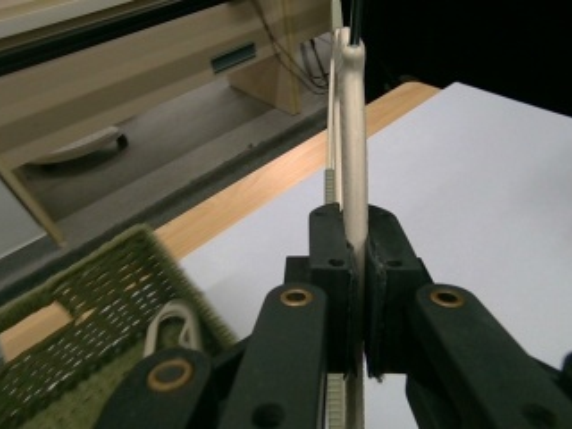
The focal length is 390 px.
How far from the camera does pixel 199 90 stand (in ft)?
7.297

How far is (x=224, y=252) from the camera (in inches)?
18.83

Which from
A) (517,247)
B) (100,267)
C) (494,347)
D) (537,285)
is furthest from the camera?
(517,247)

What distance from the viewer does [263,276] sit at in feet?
1.455

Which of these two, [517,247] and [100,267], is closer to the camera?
[100,267]

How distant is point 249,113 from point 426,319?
1977 mm

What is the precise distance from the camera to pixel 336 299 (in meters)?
0.080

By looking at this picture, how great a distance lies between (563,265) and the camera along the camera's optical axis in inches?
15.59

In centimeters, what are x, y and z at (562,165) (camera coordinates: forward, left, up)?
(50.8, -38.0, 6.8)

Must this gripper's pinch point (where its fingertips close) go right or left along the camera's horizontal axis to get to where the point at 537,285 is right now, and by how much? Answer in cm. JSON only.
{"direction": "right", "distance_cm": 24.3}

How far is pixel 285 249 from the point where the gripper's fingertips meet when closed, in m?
0.358

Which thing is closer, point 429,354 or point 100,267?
point 429,354

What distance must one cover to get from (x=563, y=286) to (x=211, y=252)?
39.0 centimetres

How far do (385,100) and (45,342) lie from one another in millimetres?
644

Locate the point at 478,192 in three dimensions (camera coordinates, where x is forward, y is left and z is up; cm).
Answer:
(49.3, -25.2, 2.9)

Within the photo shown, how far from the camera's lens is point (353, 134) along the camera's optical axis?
0.088 metres

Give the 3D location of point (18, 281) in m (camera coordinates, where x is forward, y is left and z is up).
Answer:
(1.343, 0.889, -0.224)

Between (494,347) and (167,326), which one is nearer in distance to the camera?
(494,347)

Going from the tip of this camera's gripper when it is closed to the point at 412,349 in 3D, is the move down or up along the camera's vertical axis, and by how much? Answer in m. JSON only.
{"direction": "down", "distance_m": 0.020}

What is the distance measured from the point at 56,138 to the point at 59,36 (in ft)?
1.602

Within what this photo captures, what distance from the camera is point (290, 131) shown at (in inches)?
70.91

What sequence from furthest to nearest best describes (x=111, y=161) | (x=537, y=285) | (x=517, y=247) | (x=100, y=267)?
(x=111, y=161)
(x=517, y=247)
(x=537, y=285)
(x=100, y=267)

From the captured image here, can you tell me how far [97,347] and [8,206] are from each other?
1.135 metres

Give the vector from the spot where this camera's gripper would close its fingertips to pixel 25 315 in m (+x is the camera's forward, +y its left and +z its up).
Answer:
(0.203, 0.220, -0.072)

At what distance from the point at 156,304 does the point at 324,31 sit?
1684 millimetres

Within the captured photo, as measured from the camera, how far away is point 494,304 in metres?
0.375

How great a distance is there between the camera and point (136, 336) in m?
0.402
